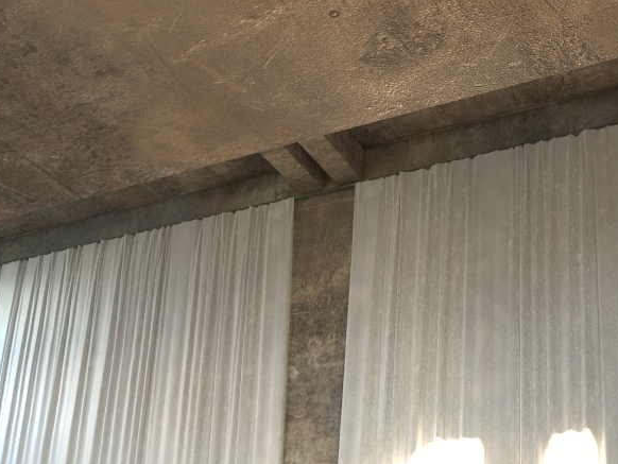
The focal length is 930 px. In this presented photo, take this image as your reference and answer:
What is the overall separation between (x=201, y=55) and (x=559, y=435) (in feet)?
28.6

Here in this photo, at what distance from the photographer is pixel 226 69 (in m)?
4.59

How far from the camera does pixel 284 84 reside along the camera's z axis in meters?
4.67

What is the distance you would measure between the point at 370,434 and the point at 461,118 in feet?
16.2

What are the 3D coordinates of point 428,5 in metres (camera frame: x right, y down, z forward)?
(0.49, -0.93, 4.15)

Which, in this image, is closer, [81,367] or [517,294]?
[517,294]

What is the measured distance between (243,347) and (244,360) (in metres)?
0.22

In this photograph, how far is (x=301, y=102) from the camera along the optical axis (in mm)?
4794

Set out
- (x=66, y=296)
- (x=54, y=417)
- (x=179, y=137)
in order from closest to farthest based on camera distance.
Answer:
(x=179, y=137) → (x=54, y=417) → (x=66, y=296)

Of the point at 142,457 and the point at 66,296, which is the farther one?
the point at 66,296

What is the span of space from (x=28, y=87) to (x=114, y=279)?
12125mm

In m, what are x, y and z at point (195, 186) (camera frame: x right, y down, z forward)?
(-2.00, -0.79, 16.66)

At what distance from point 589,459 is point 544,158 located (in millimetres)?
4341

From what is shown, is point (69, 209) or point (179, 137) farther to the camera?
point (69, 209)

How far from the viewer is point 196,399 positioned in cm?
1462

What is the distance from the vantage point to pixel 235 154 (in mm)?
5248

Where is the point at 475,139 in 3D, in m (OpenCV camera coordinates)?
(2.45, -1.33, 14.45)

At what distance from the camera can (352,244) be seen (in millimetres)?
14679

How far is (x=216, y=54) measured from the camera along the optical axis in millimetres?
4496

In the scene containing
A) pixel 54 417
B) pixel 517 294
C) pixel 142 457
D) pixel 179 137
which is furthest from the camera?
pixel 54 417

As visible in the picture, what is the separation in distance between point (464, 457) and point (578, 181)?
4057mm

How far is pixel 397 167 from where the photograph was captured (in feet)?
48.9

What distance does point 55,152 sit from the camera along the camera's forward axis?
17.5 ft
